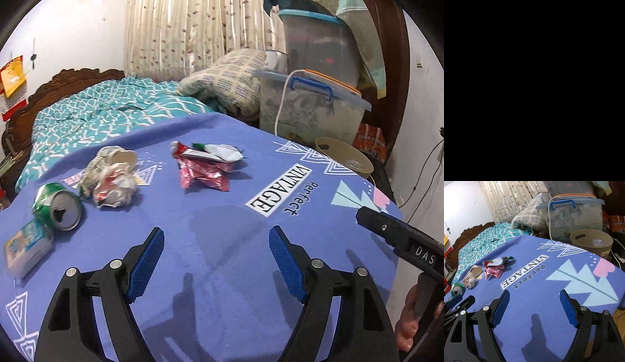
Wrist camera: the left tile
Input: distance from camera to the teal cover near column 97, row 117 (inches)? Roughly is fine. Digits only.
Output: 31
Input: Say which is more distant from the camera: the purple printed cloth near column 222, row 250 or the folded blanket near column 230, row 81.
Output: folded blanket
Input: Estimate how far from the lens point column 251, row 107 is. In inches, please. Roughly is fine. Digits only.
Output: 25
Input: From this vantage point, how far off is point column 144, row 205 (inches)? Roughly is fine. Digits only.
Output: 9
